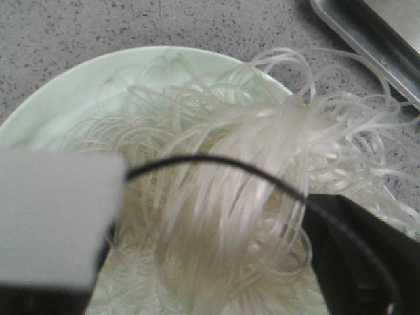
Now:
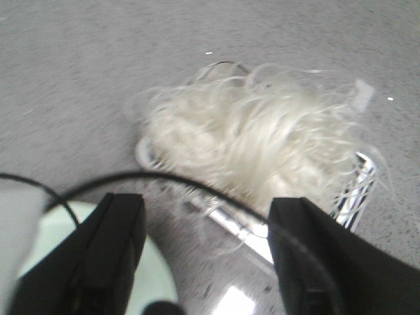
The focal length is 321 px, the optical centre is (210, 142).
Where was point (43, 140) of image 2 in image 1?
out of view
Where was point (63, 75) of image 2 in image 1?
out of view
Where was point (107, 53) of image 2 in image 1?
out of view
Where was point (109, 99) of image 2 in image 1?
out of view
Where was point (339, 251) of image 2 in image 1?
on the gripper
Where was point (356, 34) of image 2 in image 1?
out of view
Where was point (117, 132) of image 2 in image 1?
out of view
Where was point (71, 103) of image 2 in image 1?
out of view
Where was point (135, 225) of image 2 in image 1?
on the gripper
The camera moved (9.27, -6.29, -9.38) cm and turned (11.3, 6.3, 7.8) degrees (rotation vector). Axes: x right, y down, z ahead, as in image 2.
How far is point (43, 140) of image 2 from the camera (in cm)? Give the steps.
Same point in image 1: out of view, so can't triangulate
Estimated depth ≈ 30.8 cm
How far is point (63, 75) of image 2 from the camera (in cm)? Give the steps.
Same point in image 1: out of view, so can't triangulate
Estimated depth ≈ 33.9 cm
